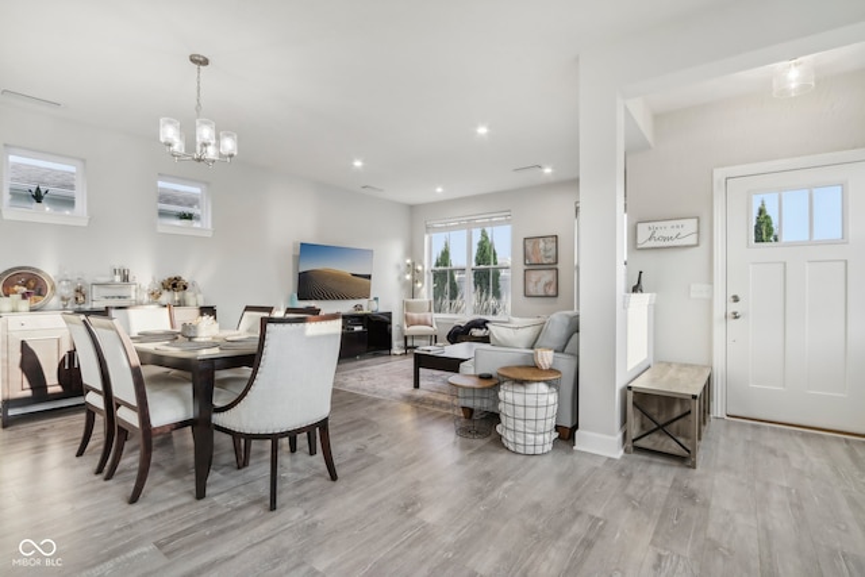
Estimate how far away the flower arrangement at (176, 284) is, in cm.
467.6
